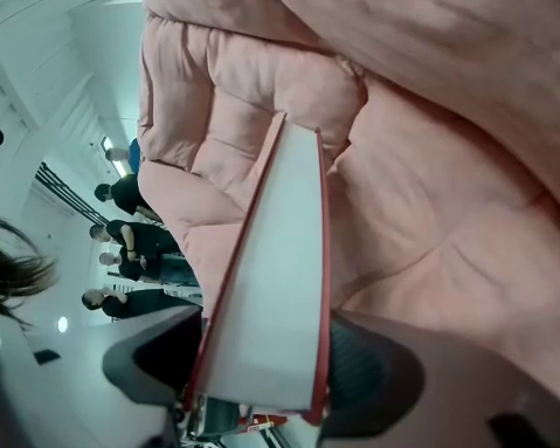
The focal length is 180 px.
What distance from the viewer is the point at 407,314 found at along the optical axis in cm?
14.7

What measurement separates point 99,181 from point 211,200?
3.668 m

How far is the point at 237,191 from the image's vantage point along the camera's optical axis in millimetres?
386

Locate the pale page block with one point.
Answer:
(276, 294)

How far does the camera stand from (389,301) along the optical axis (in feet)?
0.563

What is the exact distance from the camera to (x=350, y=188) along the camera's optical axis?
9.51 inches

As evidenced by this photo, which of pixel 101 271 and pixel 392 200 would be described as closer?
pixel 392 200

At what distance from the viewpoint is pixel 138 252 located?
4.804 feet

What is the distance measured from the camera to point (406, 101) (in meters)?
0.128

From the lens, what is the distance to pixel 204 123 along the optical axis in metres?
0.334

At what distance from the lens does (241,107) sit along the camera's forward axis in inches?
11.12

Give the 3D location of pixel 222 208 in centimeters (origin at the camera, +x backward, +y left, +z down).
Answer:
(-41.1, 13.8, -3.7)

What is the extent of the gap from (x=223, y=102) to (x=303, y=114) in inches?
6.61

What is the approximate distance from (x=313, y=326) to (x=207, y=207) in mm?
389

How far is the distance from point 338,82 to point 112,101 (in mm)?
3516

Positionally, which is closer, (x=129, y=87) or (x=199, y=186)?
(x=199, y=186)

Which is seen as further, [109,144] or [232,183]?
[109,144]

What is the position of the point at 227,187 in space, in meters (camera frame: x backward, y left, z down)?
(-0.395, 0.122, -0.085)
